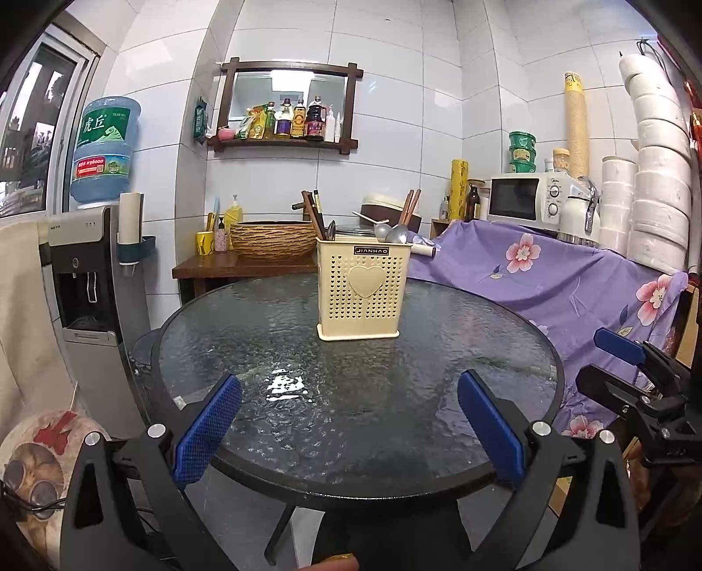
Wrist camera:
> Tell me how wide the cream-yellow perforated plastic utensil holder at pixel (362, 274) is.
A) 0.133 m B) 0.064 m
A
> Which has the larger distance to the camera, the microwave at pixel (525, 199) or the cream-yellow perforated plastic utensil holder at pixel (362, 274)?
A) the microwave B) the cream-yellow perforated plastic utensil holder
A
